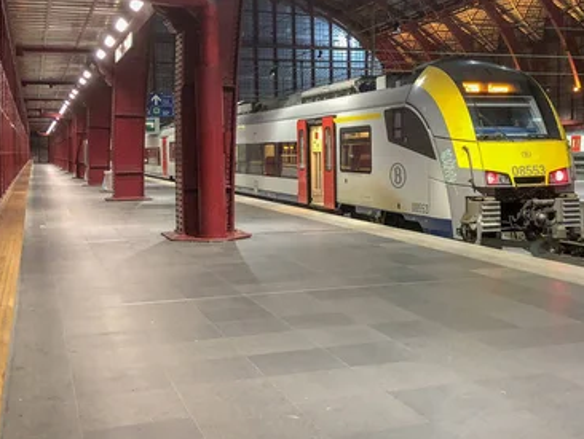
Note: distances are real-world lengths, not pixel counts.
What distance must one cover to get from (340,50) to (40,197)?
37300 millimetres

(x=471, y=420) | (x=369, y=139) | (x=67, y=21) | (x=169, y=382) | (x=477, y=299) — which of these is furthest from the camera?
(x=67, y=21)

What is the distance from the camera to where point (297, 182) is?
1921 cm

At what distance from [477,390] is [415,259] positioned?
4.93m

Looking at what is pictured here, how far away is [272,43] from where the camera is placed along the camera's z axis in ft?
179

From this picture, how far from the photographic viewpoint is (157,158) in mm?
41508

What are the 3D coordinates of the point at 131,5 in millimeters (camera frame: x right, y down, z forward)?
(-2842, -3804, 13445)

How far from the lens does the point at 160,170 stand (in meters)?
40.2

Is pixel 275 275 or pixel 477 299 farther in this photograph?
pixel 275 275

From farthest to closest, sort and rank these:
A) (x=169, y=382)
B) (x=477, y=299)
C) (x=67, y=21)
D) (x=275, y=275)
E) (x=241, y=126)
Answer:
(x=241, y=126) > (x=67, y=21) > (x=275, y=275) > (x=477, y=299) > (x=169, y=382)

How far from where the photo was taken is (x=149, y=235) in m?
12.6

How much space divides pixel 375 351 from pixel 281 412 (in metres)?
1.30

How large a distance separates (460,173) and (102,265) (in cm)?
556

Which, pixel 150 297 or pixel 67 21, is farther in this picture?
pixel 67 21

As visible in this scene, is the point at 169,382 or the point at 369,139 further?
the point at 369,139

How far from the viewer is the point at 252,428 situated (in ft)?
13.2

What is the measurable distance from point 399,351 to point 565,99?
40.8 meters

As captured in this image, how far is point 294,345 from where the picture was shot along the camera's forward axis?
561 cm

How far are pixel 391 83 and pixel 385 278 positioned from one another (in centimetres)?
700

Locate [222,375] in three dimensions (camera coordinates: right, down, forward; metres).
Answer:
(-0.44, 1.00, 4.94)

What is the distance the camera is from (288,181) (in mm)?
20193

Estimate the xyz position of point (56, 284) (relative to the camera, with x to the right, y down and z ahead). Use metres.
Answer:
(-2.50, 0.69, 8.30)

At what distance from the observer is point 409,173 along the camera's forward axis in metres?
13.0
